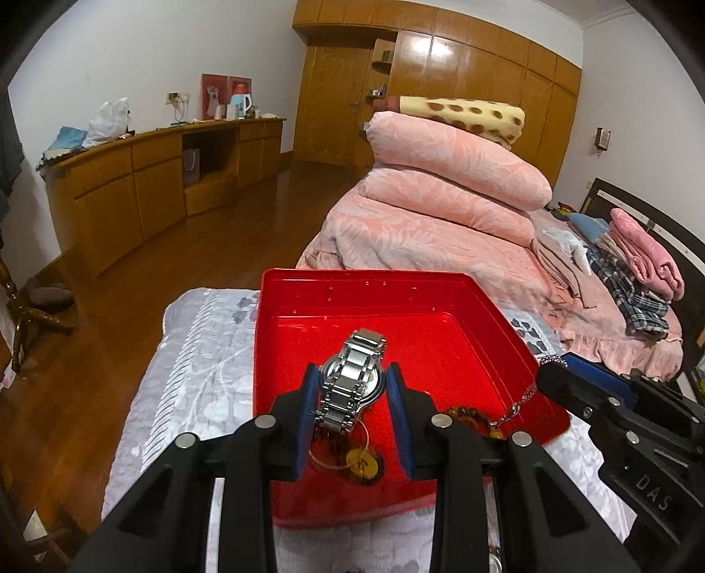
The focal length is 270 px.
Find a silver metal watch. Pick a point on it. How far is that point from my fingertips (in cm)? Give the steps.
Where the fingertips would meet: at (352, 371), depth: about 13.1 cm
Silver metal watch: at (353, 379), depth: about 11.2 cm
Ahead = object depth - fingertip depth = 11.2 - 13.1 = -1.9 cm
Right of the fingertips: about 0.0 cm
Down from the fingertips: about -0.1 cm
Straight-line distance = sqrt(ahead^2 + right^2 + down^2) = sqrt((-1.9)^2 + 0.0^2 + (-0.1)^2) = 1.9 cm
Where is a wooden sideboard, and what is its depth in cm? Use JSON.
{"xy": [146, 185], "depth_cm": 103.2}
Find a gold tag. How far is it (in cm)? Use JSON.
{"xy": [359, 461], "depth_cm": 18.6}
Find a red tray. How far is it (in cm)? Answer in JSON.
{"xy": [397, 289], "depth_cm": 31.6}
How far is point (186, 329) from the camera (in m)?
0.26
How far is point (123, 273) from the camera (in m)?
1.00
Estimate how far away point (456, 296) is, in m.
0.34
